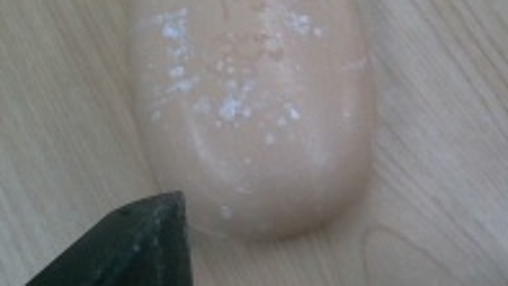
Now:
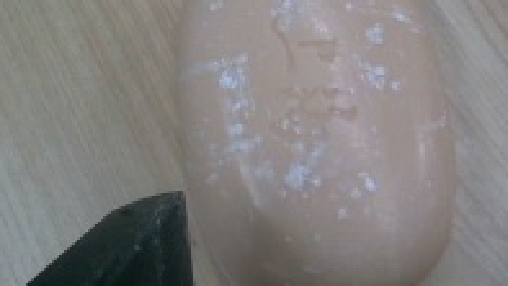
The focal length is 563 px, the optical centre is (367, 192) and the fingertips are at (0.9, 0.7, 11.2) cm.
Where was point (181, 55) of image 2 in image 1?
[130, 13]
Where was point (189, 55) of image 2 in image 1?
[137, 12]
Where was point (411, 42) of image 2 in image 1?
out of view
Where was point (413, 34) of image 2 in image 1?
out of view
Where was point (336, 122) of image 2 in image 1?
[265, 63]
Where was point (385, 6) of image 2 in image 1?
out of view
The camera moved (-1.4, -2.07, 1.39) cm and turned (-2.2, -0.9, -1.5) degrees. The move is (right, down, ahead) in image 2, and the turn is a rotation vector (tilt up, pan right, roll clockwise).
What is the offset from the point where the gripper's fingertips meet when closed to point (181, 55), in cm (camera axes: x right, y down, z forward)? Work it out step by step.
Match in image 1: (130, 13)
Lens distortion: small
Without the rotation = (130, 13) rotated by (2.2, 0.9, 1.5) degrees = (142, -16)
Shift in y = -16 - 55 = -71 px
Pixels from centre = -16 - 192 = -208 px
Depth = (focal length * move down - pixels from centre * move ahead) / shift = (563 * (-2.07) - (-208) * 1.39) / (-71) = (-1165.41 - (-289.12)) / (-71) = -876.29 / (-71) = 12.3 cm
Right of the camera = (x - centre x) * depth / focal length = (181 - 367) * 12.3 / 563 = -4.1 cm
Down from the camera = (y - centre y) * depth / focal length = (55 - 192) * 12.3 / 563 = -3.0 cm
From the fingertips = (right, down, depth) - fingertips = (-4.1, -3.0, 12.3) - (0.9, 0.7, 11.2) = (-5.0, -3.7, 1.1) cm
Between the fingers? no
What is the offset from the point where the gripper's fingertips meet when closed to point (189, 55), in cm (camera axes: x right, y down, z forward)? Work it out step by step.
Match in image 1: (137, 12)
Lens distortion: small
Without the rotation = (137, 12) rotated by (2.2, 0.9, 1.5) degrees = (149, -17)
Shift in y = -17 - 55 = -72 px
Pixels from centre = -17 - 192 = -209 px
Depth = (focal length * move down - pixels from centre * move ahead) / shift = (563 * (-2.07) - (-209) * 1.39) / (-72) = (-1165.41 - (-290.51)) / (-72) = -874.9 / (-72) = 12.2 cm
Right of the camera = (x - centre x) * depth / focal length = (189 - 367) * 12.2 / 563 = -3.9 cm
Down from the camera = (y - centre y) * depth / focal length = (55 - 192) * 12.2 / 563 = -3.0 cm
From the fingertips = (right, down, depth) - fingertips = (-3.9, -3.0, 12.2) - (0.9, 0.7, 11.2) = (-4.8, -3.7, 1.0) cm
Between the fingers? no
